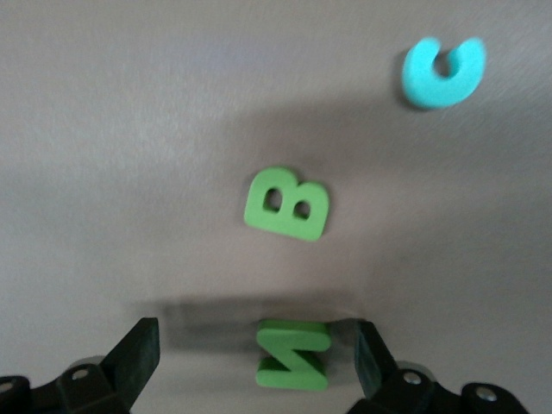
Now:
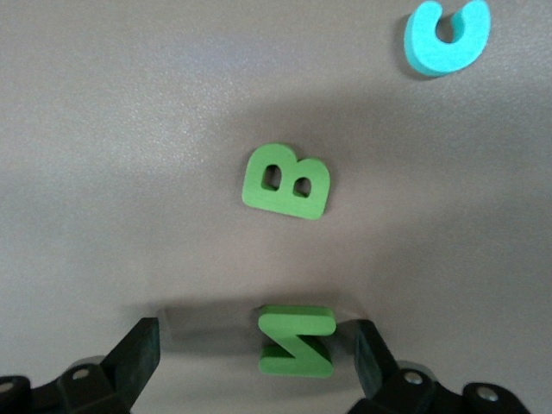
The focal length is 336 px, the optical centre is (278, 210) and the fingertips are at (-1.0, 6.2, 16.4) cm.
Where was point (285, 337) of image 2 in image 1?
[282, 351]
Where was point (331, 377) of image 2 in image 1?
[326, 389]
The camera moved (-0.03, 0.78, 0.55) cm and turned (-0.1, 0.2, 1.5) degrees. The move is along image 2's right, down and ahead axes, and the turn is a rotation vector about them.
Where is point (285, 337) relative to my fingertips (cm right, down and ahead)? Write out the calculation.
Same point in image 1: (282, 351)
Lens distortion: small
Corrected for the turn = (282, 351) rotated by (0.1, -0.2, -1.5) degrees = (285, 350)
Disparity in y = 350 - 337 = 13 px
Pixels from centre = 350 - 210 = 140 px
Depth = (focal length * move down - pixels from centre * move ahead) / disparity = (336 * 0.78 - 140 * 0.55) / 13 = (262.08 - 77) / 13 = 185.08 / 13 = 14.2 cm
Right of the camera = (x - centre x) * depth / focal length = (285 - 278) * 14.2 / 336 = 0.3 cm
Down from the camera = (y - centre y) * depth / focal length = (337 - 210) * 14.2 / 336 = 5.4 cm
Offset = (right, down, depth) - fingertips = (0.3, 5.4, 14.2) - (-1.0, 6.2, 16.4) = (1.3, -0.8, -2.2) cm
Is that point where the fingertips would close? yes
